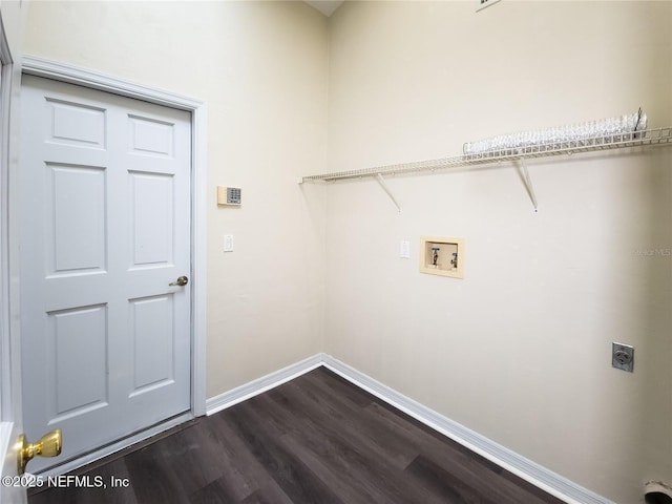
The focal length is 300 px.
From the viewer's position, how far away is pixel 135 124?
70.0 inches

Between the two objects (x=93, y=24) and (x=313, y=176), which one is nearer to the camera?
(x=93, y=24)

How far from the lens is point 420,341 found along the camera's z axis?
2.09 meters

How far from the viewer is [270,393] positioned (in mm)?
2367

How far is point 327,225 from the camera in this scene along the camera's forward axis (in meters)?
2.76

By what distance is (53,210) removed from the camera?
1556 millimetres

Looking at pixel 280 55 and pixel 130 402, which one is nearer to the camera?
pixel 130 402

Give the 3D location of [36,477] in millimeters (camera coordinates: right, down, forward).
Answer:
(-1529, 1149, 1525)

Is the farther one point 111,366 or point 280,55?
point 280,55

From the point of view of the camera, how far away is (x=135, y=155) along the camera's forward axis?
177 cm

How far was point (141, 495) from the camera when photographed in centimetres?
150

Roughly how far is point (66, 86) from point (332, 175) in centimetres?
165

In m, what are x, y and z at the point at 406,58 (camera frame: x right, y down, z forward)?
(0.49, -1.35, 2.09)

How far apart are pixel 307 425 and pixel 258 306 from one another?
0.92 m

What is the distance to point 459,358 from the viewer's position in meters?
1.89

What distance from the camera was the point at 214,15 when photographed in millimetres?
1974

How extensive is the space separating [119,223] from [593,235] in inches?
98.0

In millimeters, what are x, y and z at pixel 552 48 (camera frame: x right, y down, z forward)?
(1069, -1002, 1475)

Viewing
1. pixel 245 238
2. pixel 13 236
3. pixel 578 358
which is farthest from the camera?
pixel 245 238

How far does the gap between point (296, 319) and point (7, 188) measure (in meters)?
2.21

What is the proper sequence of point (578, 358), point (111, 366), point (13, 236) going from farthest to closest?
point (111, 366)
point (578, 358)
point (13, 236)

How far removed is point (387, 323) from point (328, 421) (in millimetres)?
798

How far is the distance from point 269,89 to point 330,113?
604 millimetres
